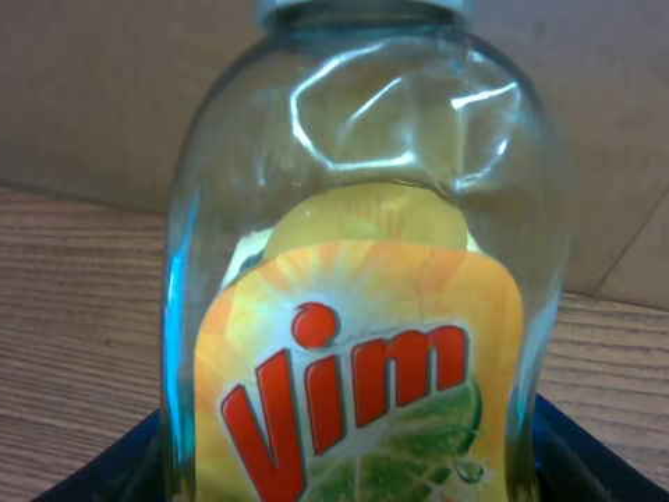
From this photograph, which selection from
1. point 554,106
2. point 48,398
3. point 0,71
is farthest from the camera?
point 0,71

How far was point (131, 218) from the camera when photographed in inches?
11.24

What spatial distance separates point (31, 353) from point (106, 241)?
71 mm

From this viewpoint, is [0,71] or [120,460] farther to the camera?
[0,71]

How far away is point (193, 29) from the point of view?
18.6 centimetres

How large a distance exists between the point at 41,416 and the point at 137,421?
0.044 meters

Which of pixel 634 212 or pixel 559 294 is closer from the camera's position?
pixel 634 212

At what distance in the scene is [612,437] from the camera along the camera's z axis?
7.34 inches

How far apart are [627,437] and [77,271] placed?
289 millimetres

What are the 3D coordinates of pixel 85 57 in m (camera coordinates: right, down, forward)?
(-0.113, -0.089, 0.216)

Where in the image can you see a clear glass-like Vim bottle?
(367,279)

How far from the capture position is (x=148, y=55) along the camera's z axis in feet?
0.666

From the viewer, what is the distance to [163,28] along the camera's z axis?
0.624 feet

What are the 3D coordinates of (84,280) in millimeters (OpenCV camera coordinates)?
(-135, 16, 258)

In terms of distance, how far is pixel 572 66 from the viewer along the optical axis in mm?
148

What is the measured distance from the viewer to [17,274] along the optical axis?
26.3cm

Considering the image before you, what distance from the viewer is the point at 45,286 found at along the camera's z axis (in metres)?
0.257

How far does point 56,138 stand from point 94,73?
0.067 meters
